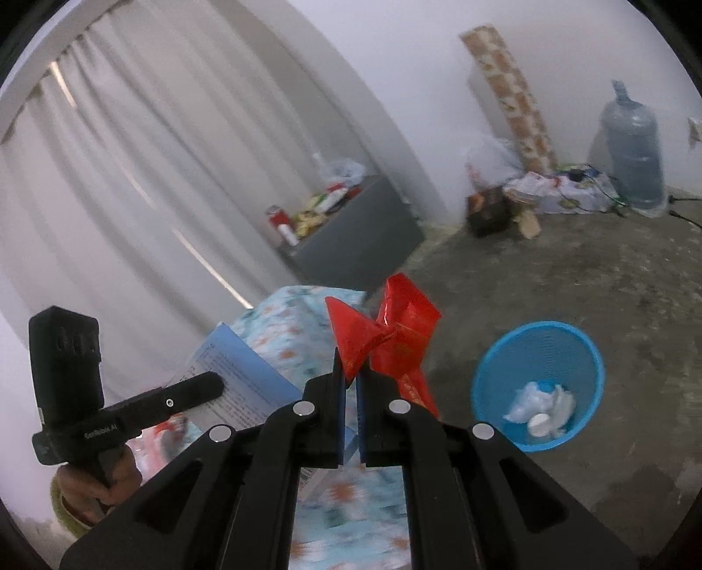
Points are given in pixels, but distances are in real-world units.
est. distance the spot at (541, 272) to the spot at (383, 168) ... 95.3 cm
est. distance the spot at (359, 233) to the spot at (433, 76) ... 87.5 cm
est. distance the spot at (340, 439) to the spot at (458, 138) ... 138.0 cm
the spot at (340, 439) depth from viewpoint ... 7.2 cm
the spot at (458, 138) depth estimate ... 107.5 cm
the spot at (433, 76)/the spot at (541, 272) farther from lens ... the spot at (433, 76)
